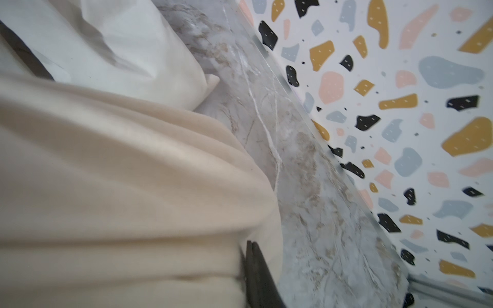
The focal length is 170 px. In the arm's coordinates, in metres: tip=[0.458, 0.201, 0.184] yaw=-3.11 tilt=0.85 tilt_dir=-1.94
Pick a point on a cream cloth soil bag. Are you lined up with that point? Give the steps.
Cream cloth soil bag: pixel (105, 45)
Spot straight below the gripper: (243, 251)
Error right in the image ≈ -0.114 m
Error up in the image ≈ 0.162 m
Image right, in the arm's axes = (cos(yaw), sin(yaw)) = (cos(-3.11), sin(-3.11)) = (-1.000, -0.032)
Image up, in the arm's axes = (-sin(yaw), cos(yaw)) = (0.032, -1.000)
Move = error right × image right + error up × image up = -0.114 × (-1.000, -0.032) + 0.162 × (0.032, -1.000) = (0.119, -0.158) m
Target = tip + move = (0.458, 0.201) + (0.119, -0.158) = (0.577, 0.043) m
Length of the move = √(0.119² + (-0.158)²) = 0.198 m
Lined up (within 0.02 m)? 0.198 ≥ 0.02, so no
